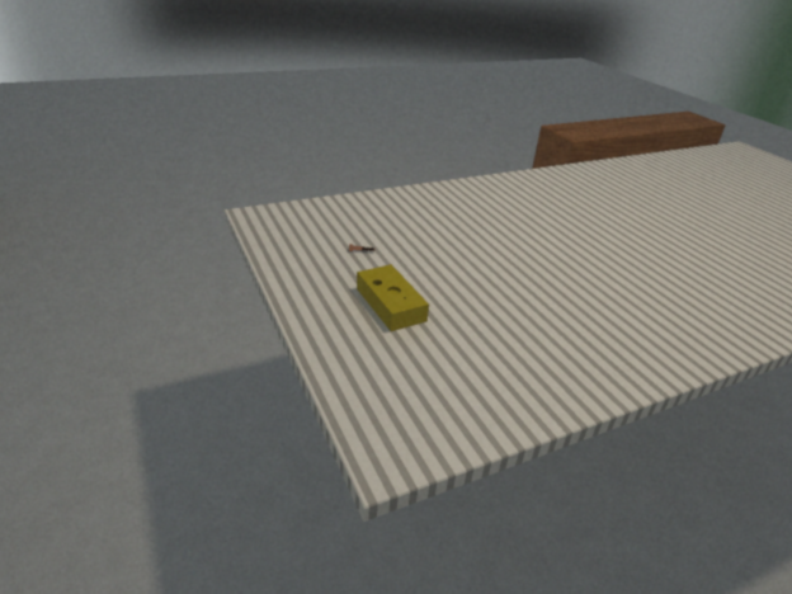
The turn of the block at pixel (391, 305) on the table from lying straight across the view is 62 deg.
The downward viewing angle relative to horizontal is 35 deg.
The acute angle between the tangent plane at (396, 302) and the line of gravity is 90 deg.
